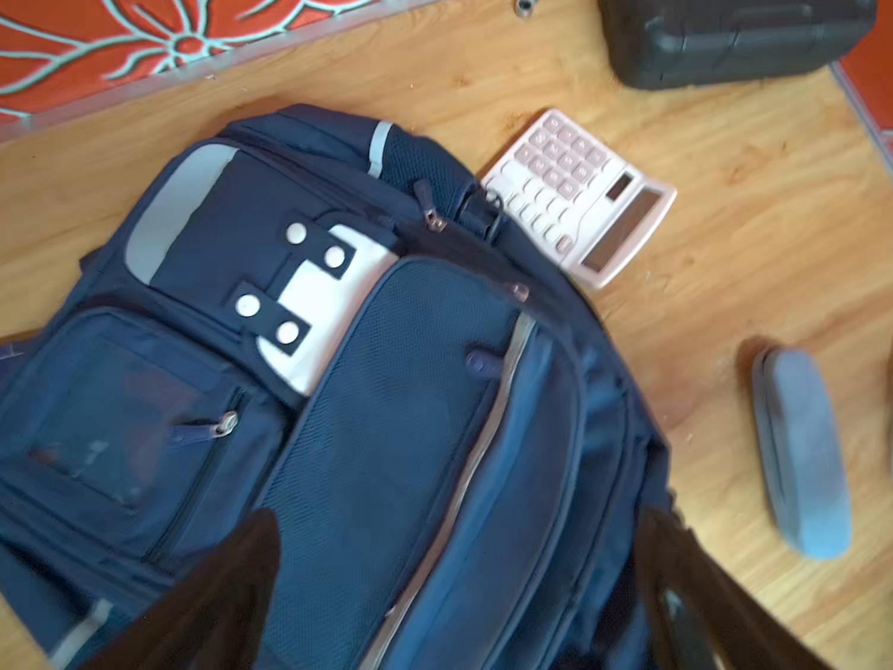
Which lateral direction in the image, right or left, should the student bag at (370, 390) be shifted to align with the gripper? Right.
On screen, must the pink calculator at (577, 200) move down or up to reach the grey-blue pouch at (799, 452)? Down.
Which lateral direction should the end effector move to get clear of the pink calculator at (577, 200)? Left.
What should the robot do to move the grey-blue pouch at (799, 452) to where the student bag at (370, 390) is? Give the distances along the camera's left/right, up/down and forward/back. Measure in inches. Left by 13.7 inches, up by 2.4 inches, back by 2.2 inches.
